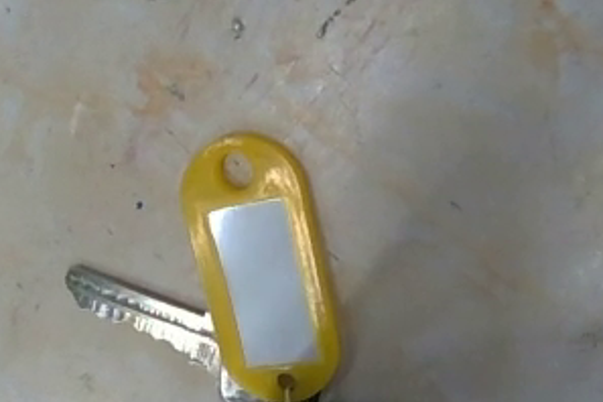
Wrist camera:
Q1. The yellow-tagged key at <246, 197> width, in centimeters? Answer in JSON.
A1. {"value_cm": 2.3}

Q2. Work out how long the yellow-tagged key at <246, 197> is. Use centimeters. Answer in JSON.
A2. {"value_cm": 4.9}

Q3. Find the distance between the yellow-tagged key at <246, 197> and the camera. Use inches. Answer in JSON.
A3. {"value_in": 5.4}

